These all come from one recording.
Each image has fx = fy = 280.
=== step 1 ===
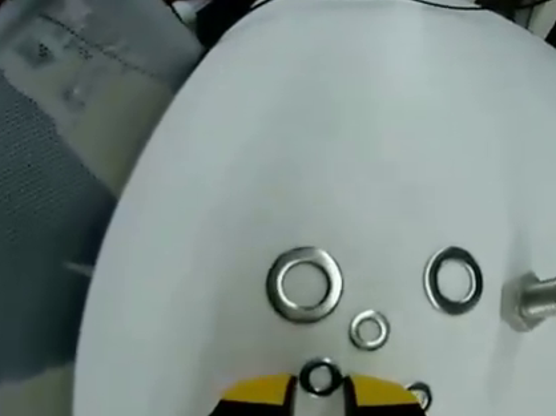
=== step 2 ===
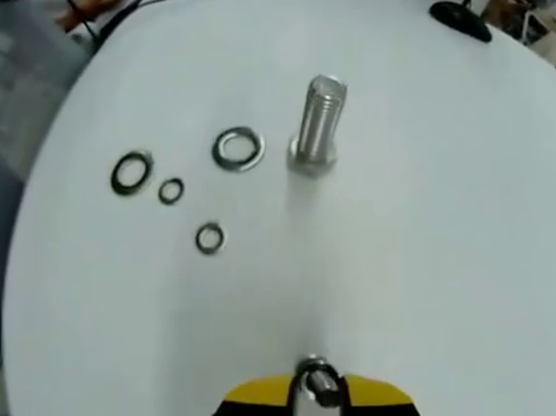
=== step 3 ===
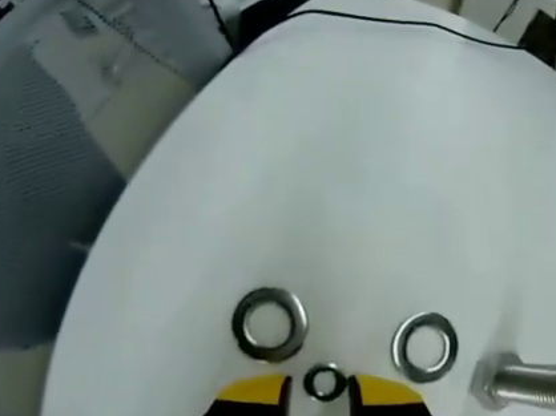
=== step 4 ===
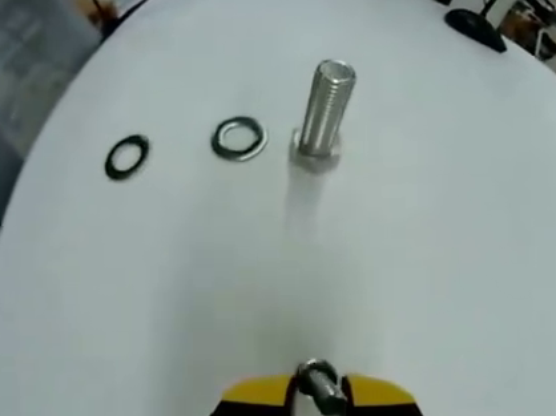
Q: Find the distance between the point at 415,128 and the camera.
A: 19.0cm
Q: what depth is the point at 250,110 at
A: 18.7cm
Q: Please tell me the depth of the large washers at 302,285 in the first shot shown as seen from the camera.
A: 12.8cm
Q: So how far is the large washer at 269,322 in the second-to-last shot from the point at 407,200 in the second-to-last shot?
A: 9.7cm
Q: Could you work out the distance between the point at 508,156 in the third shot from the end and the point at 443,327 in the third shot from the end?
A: 18.5cm
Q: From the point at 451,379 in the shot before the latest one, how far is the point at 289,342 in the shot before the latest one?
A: 8.4cm
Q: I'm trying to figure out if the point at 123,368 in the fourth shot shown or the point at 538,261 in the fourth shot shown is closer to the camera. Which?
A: The point at 123,368 in the fourth shot shown
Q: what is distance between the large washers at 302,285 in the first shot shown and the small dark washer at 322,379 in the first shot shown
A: 4.6cm
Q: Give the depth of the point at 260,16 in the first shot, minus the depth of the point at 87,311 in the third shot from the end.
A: 8.7cm
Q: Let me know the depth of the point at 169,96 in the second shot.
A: 20.7cm
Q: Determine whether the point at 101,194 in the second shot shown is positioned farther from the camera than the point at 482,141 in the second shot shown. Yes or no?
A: No
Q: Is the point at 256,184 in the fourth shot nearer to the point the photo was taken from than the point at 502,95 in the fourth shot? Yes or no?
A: Yes
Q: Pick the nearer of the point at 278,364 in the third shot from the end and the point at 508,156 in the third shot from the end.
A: The point at 278,364 in the third shot from the end
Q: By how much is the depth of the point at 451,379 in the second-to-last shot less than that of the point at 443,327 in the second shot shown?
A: 4.5cm
